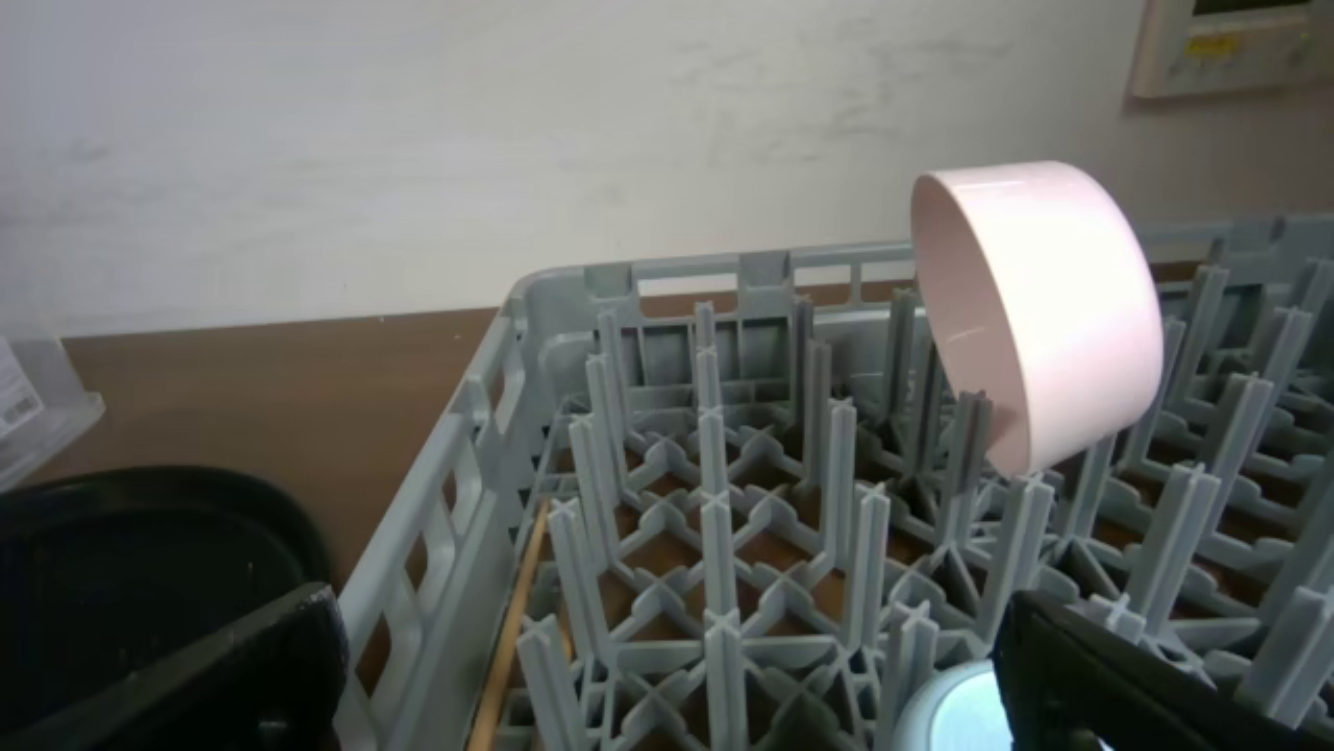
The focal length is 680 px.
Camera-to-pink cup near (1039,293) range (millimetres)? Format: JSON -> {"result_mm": 206}
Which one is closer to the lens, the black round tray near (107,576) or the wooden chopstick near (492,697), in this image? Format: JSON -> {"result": "wooden chopstick"}
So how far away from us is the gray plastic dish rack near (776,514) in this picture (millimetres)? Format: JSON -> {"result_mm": 342}
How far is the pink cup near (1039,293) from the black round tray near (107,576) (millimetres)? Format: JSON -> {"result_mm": 467}
